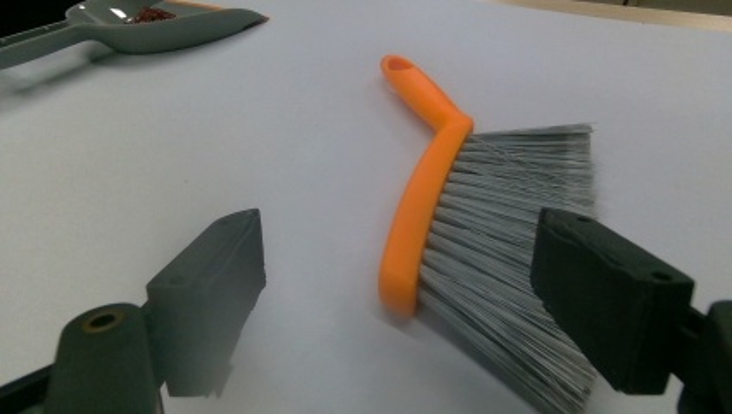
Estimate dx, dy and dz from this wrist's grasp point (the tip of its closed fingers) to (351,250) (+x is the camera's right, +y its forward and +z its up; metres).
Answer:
(-0.015, 0.054, -0.013)

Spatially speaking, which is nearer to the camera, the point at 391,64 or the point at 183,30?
the point at 391,64

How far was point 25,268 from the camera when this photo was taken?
177 mm

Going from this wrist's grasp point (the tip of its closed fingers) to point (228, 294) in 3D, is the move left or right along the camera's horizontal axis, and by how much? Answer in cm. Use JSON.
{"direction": "left", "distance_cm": 3.6}

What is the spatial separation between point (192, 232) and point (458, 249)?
12.7cm

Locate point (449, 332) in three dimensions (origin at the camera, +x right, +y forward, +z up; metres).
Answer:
(0.030, 0.135, -0.045)

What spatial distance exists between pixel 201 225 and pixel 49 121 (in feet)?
0.651

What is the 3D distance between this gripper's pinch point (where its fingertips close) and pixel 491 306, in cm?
4.3

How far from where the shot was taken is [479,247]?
0.141 metres

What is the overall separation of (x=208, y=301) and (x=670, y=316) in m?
0.079

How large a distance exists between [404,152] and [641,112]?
5.65 inches

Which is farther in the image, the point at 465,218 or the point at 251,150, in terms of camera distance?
the point at 251,150

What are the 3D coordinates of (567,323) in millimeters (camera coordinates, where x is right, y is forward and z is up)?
(43, 80, -25)

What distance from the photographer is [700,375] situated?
0.190 ft

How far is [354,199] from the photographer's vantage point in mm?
190

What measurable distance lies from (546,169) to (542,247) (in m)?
0.096

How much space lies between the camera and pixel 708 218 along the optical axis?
0.530 feet

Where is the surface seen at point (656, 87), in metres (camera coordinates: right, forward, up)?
(0.186, 0.238, 0.076)

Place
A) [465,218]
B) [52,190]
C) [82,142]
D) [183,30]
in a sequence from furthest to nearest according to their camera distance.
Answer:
[183,30] → [82,142] → [52,190] → [465,218]

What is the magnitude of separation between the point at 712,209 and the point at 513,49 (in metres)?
0.184

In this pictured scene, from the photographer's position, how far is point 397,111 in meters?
0.245

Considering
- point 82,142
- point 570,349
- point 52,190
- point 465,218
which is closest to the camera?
point 570,349

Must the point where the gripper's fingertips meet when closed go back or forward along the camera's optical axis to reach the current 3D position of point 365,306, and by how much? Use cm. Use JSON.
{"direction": "forward", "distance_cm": 3.4}

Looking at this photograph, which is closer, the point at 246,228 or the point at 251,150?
the point at 246,228

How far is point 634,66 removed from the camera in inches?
10.16

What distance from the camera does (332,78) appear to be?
0.943 feet

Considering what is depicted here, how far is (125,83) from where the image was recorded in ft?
1.043
